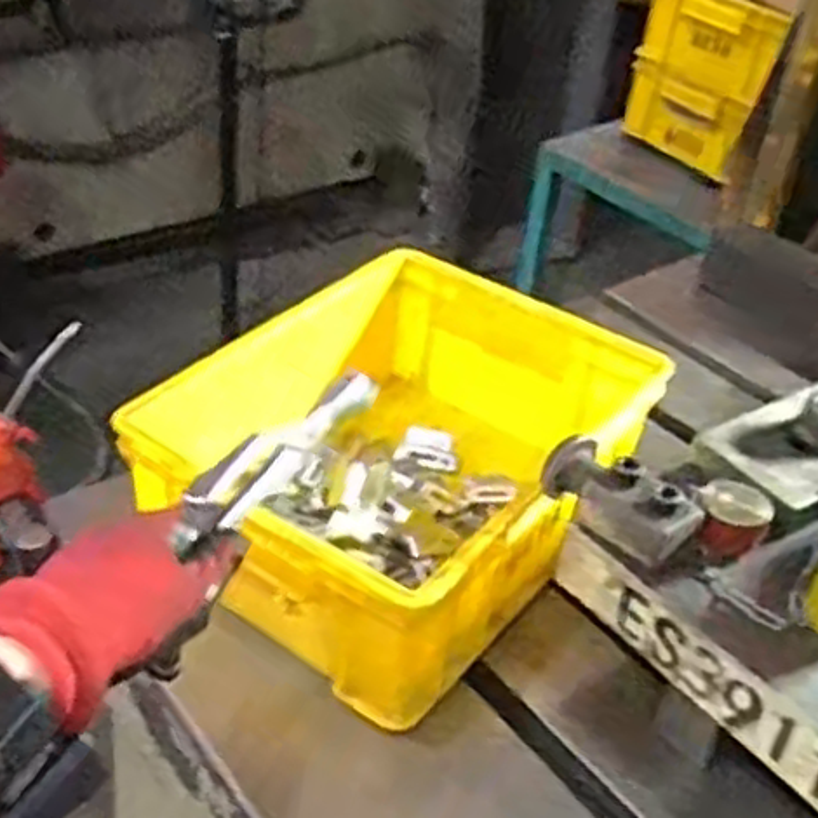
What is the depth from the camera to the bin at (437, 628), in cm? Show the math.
Edge pixels: (650, 347), (351, 710)
Real size across the view ≈ 34.7 cm
Size in the image = √((650 - 351)² + (710 - 347)²) = 470 px
Focal length ≈ 1050 px
Depth = focal length · real size / size in the image = 1050 · 34.7 / 470 = 77.5 cm
